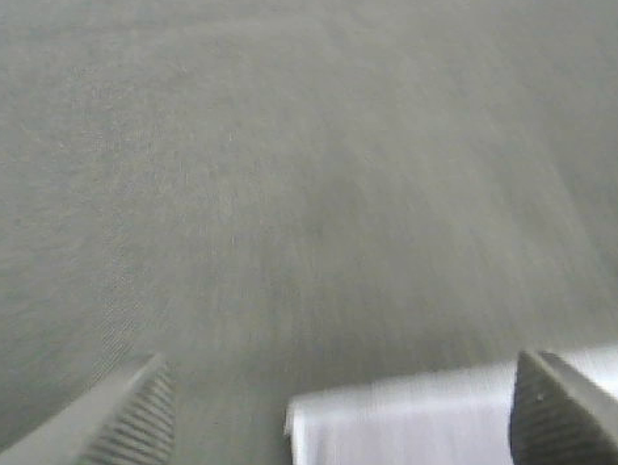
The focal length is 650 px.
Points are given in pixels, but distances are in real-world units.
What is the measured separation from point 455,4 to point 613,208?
0.202 metres

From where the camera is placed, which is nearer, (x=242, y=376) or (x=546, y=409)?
(x=546, y=409)

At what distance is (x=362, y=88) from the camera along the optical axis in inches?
17.17

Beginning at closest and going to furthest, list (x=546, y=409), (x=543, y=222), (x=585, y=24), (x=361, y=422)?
(x=546, y=409) → (x=361, y=422) → (x=543, y=222) → (x=585, y=24)

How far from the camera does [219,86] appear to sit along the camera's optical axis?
1.448ft

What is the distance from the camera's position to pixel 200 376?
331 mm

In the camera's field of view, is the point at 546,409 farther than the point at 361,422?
No

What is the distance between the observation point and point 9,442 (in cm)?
31.4

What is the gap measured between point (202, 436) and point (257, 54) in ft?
0.869

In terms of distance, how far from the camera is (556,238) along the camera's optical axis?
0.364 m

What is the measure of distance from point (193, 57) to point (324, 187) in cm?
14.7

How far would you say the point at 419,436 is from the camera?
30.9cm

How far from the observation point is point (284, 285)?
356 mm

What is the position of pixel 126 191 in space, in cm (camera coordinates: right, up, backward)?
(-10.9, 2.5, -39.5)

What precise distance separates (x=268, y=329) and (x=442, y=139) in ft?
0.546

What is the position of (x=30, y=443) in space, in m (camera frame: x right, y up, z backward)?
(-0.036, -0.027, -0.087)

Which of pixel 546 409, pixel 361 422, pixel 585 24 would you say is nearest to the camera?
pixel 546 409

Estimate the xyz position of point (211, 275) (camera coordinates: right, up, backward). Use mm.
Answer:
(-53, -24, -361)

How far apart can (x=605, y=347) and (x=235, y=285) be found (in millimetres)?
197

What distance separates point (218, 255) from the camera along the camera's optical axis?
1.207ft

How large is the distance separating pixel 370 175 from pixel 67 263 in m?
0.181

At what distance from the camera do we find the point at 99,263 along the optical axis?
36.8cm

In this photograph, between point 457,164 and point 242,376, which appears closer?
point 242,376
